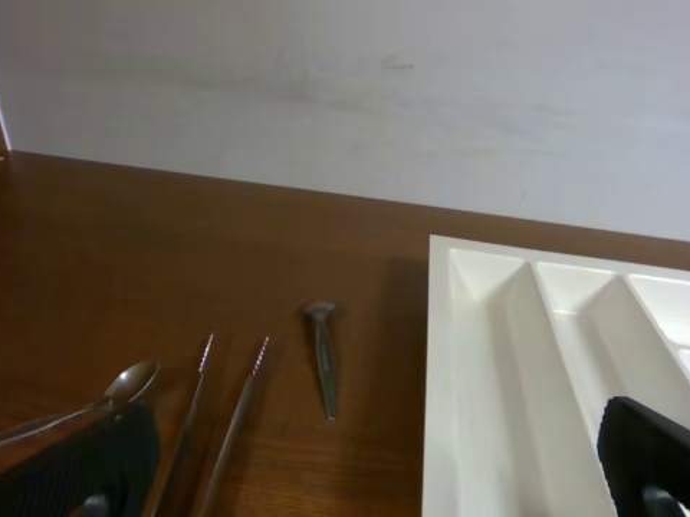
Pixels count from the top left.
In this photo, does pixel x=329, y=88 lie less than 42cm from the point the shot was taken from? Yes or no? No
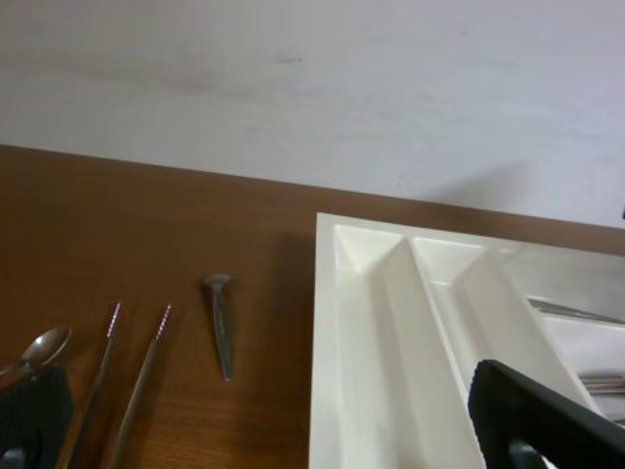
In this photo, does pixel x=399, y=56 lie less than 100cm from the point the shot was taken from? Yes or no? Yes
